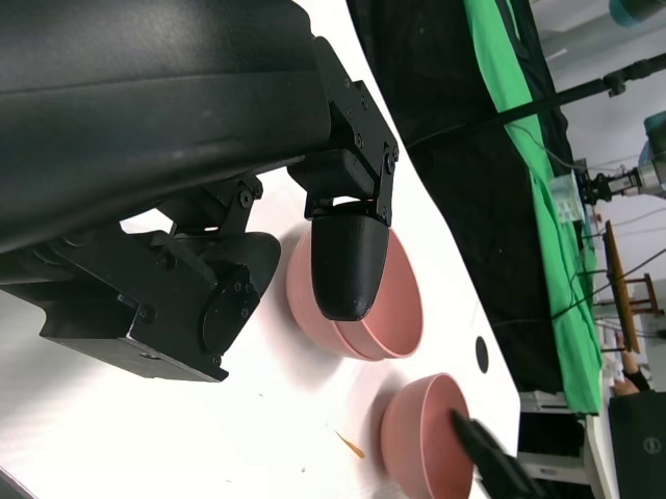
<question>Do you think the surface at x=369, y=58 or the surface at x=644, y=217 is closer to the camera?</question>
<answer>the surface at x=369, y=58</answer>
<question>The surface at x=394, y=383 or the surface at x=254, y=58: which one is farther away from the camera?</question>
<answer>the surface at x=394, y=383</answer>
<question>Identify whichever of the surface at x=597, y=156 and the surface at x=430, y=94 lies farther from the camera.</question>
<answer>the surface at x=597, y=156</answer>
<question>The surface at x=156, y=464 is how far from the camera (m)?</question>
<answer>0.213 metres</answer>
